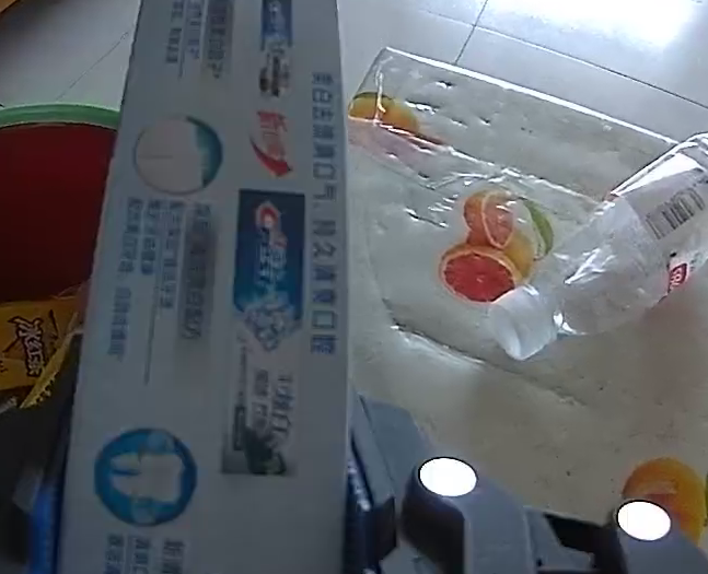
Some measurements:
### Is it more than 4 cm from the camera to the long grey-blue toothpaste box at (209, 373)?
yes

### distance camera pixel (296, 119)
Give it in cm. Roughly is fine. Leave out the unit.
11

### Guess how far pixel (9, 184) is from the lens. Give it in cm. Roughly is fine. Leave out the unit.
39

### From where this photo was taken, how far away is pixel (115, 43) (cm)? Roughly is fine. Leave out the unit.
114

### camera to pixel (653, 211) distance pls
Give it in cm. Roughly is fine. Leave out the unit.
31

